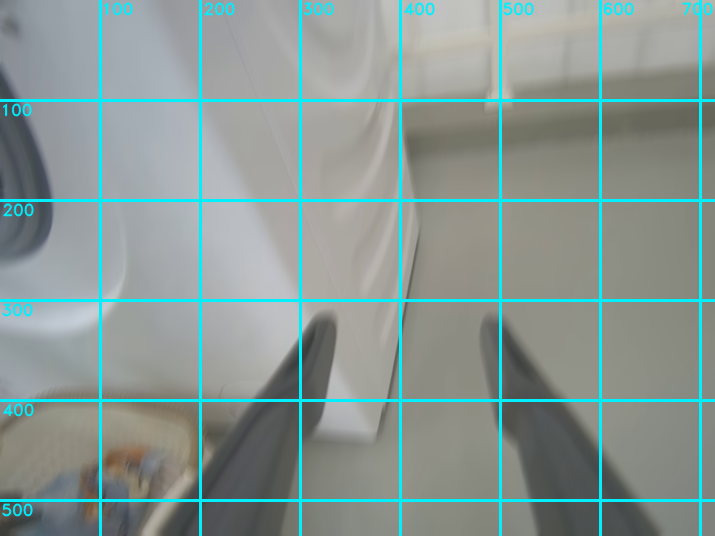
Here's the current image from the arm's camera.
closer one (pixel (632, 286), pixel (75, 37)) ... pixel (75, 37)
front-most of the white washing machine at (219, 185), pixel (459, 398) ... white washing machine at (219, 185)
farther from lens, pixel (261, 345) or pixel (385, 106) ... pixel (385, 106)
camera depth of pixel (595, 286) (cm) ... 52.1
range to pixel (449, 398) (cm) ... 44.8
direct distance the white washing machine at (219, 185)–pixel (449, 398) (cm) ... 36.9
